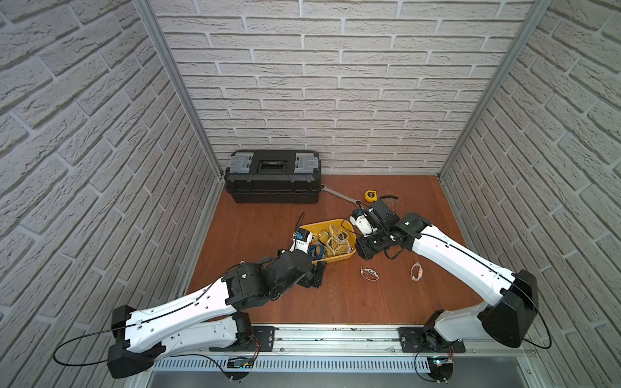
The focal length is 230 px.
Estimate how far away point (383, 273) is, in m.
0.902
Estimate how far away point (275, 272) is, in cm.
49.4
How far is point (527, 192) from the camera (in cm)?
75.6
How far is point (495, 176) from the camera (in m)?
0.898
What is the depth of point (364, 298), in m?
0.842
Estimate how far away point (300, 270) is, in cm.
48.5
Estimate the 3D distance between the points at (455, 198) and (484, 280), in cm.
83.1
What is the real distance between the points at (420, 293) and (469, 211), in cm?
46.2
